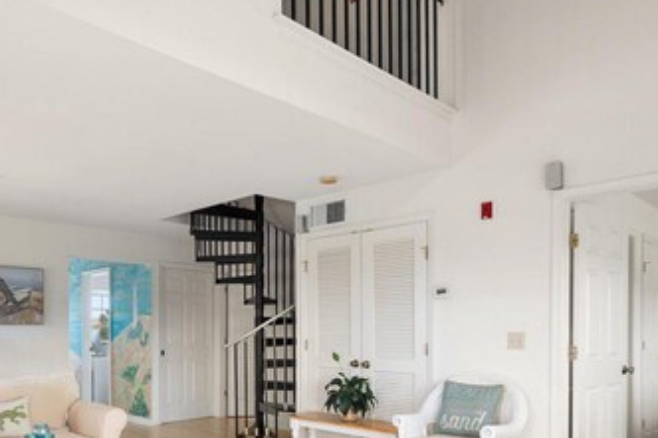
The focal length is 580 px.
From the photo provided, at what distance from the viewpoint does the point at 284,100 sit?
3.10 m

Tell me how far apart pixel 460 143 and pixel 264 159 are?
1469mm

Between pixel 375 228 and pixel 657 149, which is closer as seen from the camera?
pixel 657 149

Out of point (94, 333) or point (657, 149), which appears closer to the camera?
point (657, 149)

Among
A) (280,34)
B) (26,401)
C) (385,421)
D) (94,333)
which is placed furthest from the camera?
(94,333)

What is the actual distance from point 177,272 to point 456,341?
4.15m

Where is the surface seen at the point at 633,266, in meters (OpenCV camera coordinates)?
(2.57, 0.46, 5.49)

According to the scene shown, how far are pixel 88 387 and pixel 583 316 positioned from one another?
607cm

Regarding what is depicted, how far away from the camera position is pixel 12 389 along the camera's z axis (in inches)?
149

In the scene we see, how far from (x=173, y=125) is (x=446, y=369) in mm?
2611

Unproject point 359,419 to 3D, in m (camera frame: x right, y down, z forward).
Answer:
(0.23, 1.57, 4.47)

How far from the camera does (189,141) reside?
3619 mm

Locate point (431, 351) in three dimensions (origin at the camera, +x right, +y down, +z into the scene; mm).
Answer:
(751, 1017, 4474)

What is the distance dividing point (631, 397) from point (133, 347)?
17.6 feet

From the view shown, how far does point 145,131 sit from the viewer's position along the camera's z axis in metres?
3.41

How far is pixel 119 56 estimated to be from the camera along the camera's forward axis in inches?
97.8

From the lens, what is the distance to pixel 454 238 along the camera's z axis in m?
4.48

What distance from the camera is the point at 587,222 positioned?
4272 millimetres

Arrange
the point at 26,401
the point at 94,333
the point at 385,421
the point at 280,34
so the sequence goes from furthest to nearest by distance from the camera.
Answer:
the point at 94,333 > the point at 385,421 > the point at 26,401 > the point at 280,34

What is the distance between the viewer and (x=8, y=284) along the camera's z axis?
5.57 metres

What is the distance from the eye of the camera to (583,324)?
4.12m

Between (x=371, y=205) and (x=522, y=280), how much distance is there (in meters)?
1.39

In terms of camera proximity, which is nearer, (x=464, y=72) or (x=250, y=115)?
(x=250, y=115)
